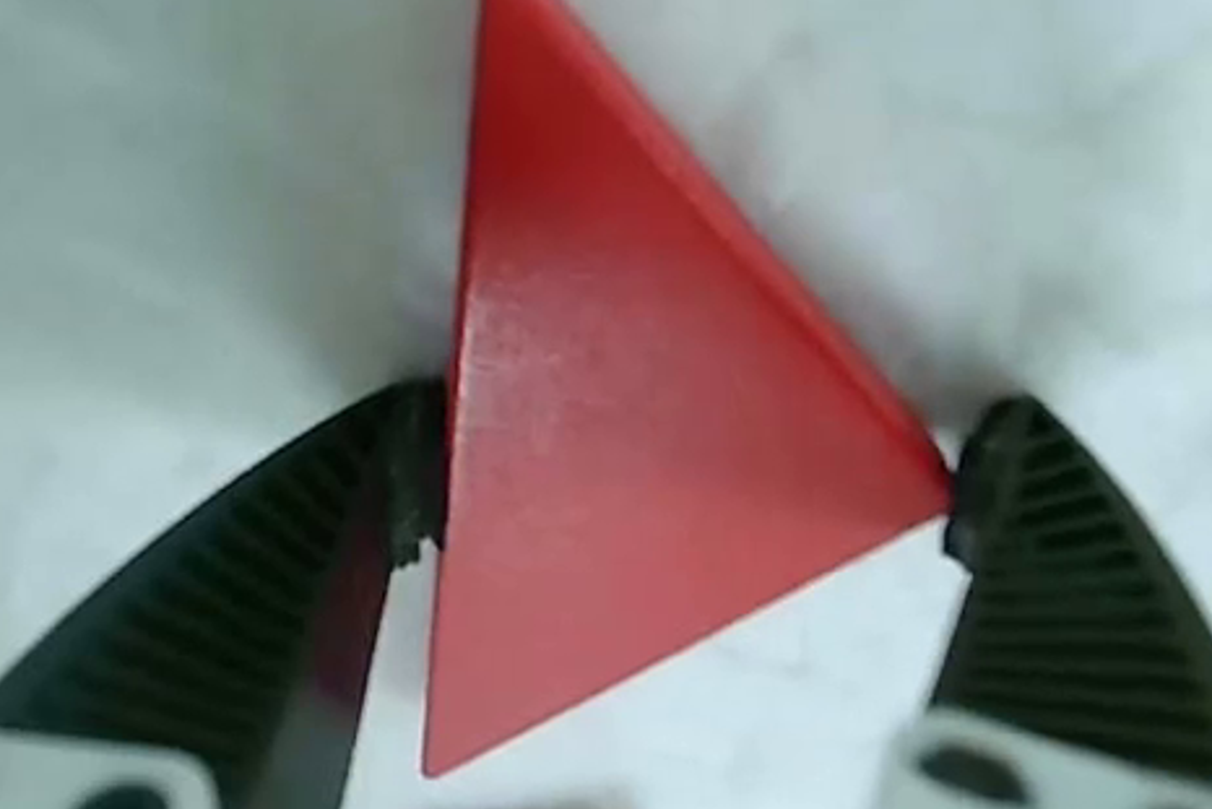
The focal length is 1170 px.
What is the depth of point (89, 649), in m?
0.088
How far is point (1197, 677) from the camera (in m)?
0.085
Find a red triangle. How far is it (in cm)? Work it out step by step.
Position in the image: (680, 446)
Opposite edges: (457, 354), (887, 387)
Span in the image = √((887 − 457)² + (387 − 354)²) = 431 px
Real span ≈ 4.3 cm
Distance from the camera = focal length × real span / span in the image = 1170 × 4.3 / 431 = 11.7 cm
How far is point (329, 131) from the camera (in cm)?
11.0
